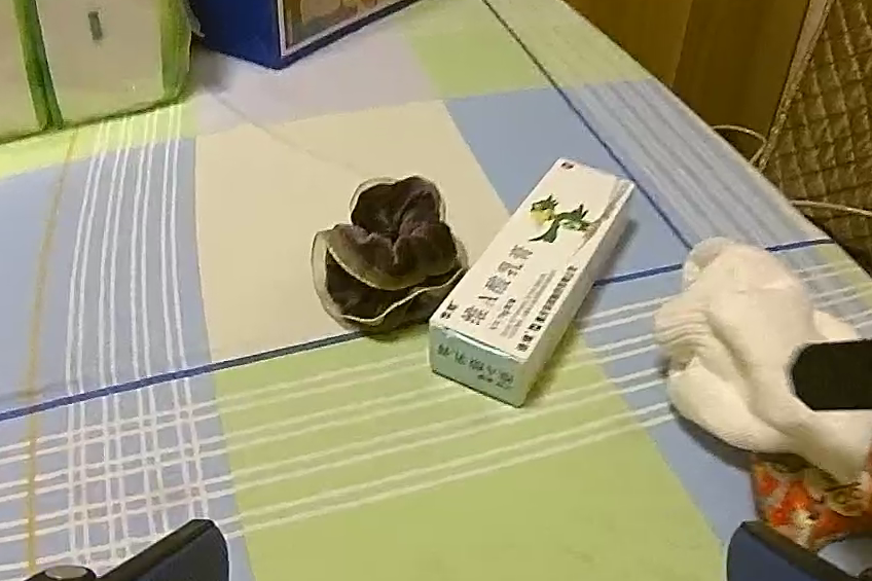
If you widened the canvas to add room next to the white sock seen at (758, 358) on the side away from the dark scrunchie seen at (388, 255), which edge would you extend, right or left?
right
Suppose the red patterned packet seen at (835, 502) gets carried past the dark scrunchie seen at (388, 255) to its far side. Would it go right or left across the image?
left
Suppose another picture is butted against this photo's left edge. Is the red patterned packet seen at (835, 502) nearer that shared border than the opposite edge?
no
